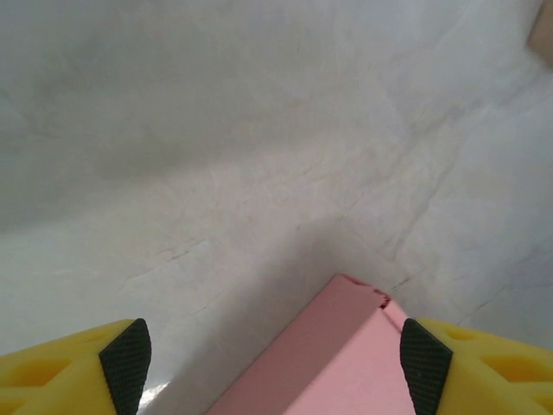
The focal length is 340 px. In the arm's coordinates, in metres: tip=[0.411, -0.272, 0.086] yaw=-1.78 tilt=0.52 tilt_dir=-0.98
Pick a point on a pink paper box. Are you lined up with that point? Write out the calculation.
Pink paper box: pixel (333, 363)
Spot straight below the gripper: (219, 275)
Gap right in the image ~ 0.036 m
Gap up in the image ~ -0.031 m
Image right, in the arm's axes = (cos(yaw), sin(yaw)) = (cos(-1.78), sin(-1.78)) = (-0.208, -0.978)
Image up, in the arm's axes = (-sin(yaw), cos(yaw)) = (0.978, -0.208)
Move = gap right * image right + gap up * image up = 0.036 * (-0.208, -0.978) + (-0.031) * (0.978, -0.208) = (-0.038, -0.029) m
Goal = tip + move = (0.411, -0.272) + (-0.038, -0.029) = (0.373, -0.301) m
Length of the move = sqrt((-0.038)**2 + (-0.029)**2) = 0.048 m
Lined up (within 0.02 m)? 0.048 >= 0.02, so no
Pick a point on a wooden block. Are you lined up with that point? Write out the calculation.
Wooden block: pixel (540, 42)
Spot straight below the gripper: (219, 275)
Gap right in the image ~ 0.188 m
Gap up in the image ~ 0.120 m
Image right, in the arm's axes = (cos(yaw), sin(yaw)) = (cos(-1.78), sin(-1.78)) = (-0.208, -0.978)
Image up, in the arm's axes = (-sin(yaw), cos(yaw)) = (0.978, -0.208)
Move = gap right * image right + gap up * image up = 0.188 * (-0.208, -0.978) + 0.120 * (0.978, -0.208) = (0.078, -0.209) m
Goal = tip + move = (0.411, -0.272) + (0.078, -0.209) = (0.489, -0.481) m
Length of the move = sqrt(0.078**2 + (-0.209)**2) = 0.223 m
Lined up (within 0.02 m)? 0.223 >= 0.02, so no
